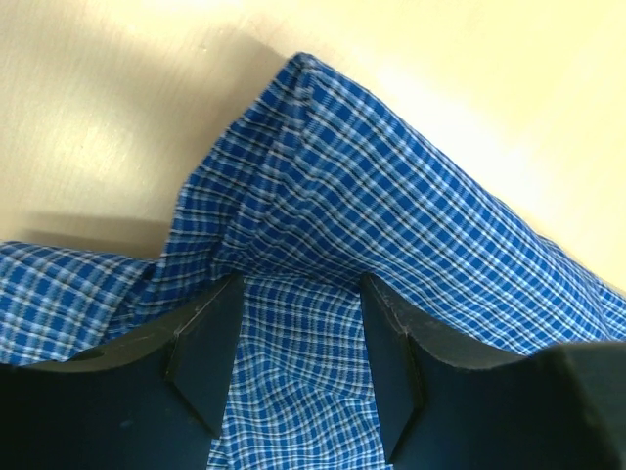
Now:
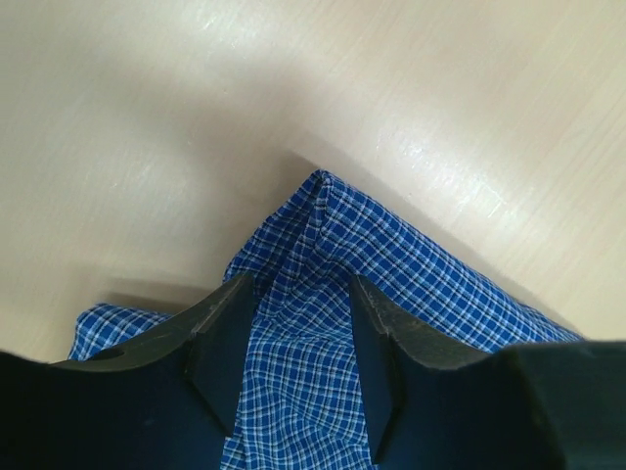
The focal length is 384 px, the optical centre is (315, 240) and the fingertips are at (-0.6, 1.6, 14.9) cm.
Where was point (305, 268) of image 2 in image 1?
[282, 188]
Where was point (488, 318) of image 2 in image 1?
[504, 252]
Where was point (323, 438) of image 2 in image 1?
[310, 394]
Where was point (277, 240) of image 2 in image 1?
[245, 154]
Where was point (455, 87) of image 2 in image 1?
out of view
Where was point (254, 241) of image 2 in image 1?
[215, 155]
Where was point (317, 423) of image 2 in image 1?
[302, 376]
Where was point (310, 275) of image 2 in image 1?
[289, 197]
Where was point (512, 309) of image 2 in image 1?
[531, 242]
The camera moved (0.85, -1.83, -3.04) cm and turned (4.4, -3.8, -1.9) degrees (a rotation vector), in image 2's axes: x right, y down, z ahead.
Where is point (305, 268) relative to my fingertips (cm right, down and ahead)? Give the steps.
Match in image 1: (282, 188)
Lens distortion: small
With the camera's turn undone = (282, 188) rotated by (-4.4, 3.8, 1.9) degrees = (309, 217)
Disparity in y = 217 − 268 = -51 px
Pixels from centre = 217 − 240 = -23 px
Depth = (focal length × move down − pixels from centre × move ahead) ÷ disparity = (384 × (-1.83) − (-23) × (-3.04)) ÷ (-51) = (-702.72 − 69.92) ÷ (-51) = -772.64 ÷ (-51) = 15.1 cm
Right of the camera = (x − centre x) × depth ÷ focal length = (305 − 315) × 15.1 ÷ 384 = -0.4 cm
Down from the camera = (y − centre y) × depth ÷ focal length = (268 − 240) × 15.1 ÷ 384 = 1.1 cm
From the fingertips = (right, down, depth) − fingertips = (-0.4, 1.1, 15.1) − (-0.6, 1.6, 14.9) = (0.2, -0.5, 0.2) cm
Is that point where the fingertips would close? maybe
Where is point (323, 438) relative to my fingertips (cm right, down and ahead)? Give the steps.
Match in image 1: (310, 394)
Lens distortion: small
With the camera's turn undone = (310, 394) rotated by (-4.4, 3.8, 1.9) degrees = (330, 430)
Disparity in y = 430 − 438 = -8 px, too small to triangulate
Depth ≈ 18.7 cm
Right of the camera = (x − centre x) × depth ÷ focal length = (323 − 315) × 18.7 ÷ 384 = 0.4 cm
Down from the camera = (y − centre y) × depth ÷ focal length = (438 − 240) × 18.7 ÷ 384 = 9.6 cm
From the fingertips = (right, down, depth) − fingertips = (0.4, 9.6, 18.7) − (-0.6, 1.6, 14.9) = (1.0, 8.0, 3.8) cm
Is that point where the fingertips would close? no
